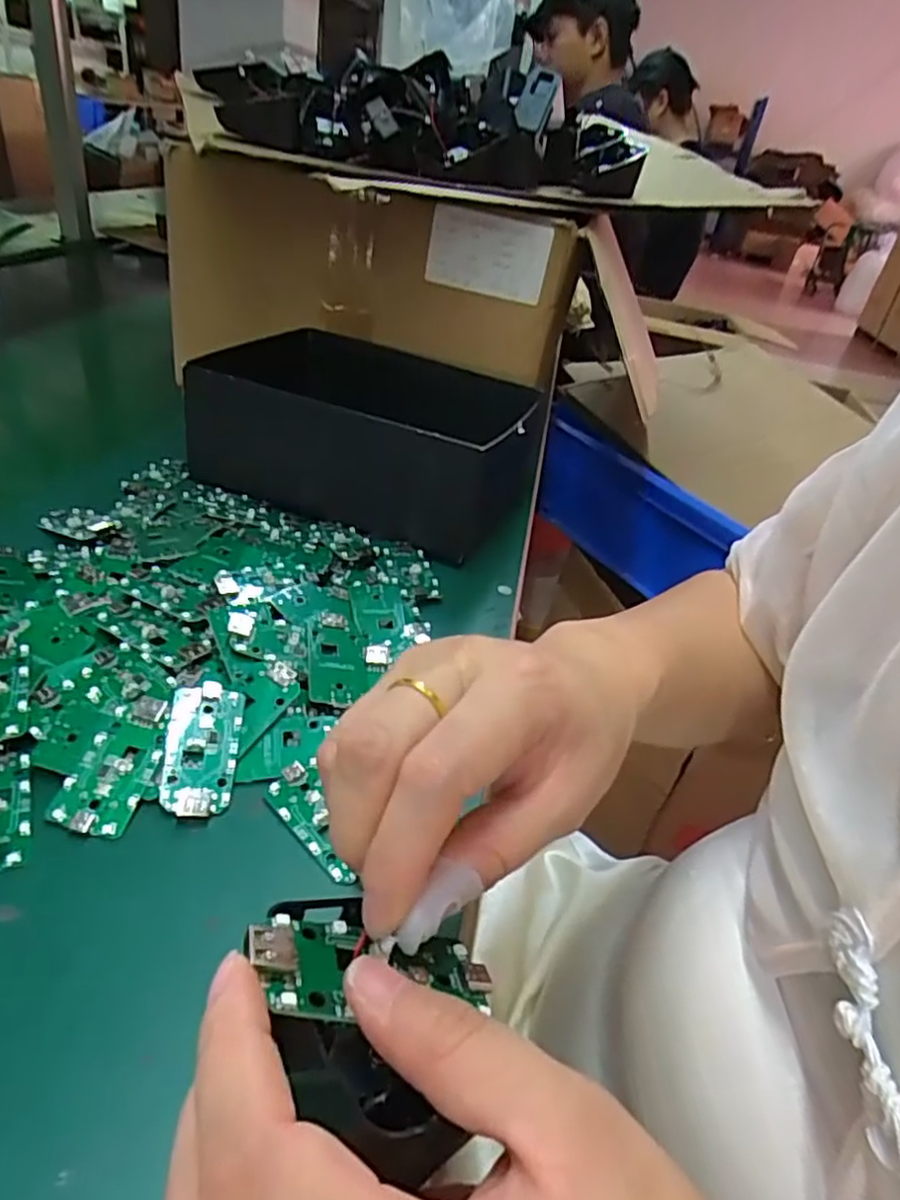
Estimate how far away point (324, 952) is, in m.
0.17
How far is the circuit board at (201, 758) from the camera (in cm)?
31.4
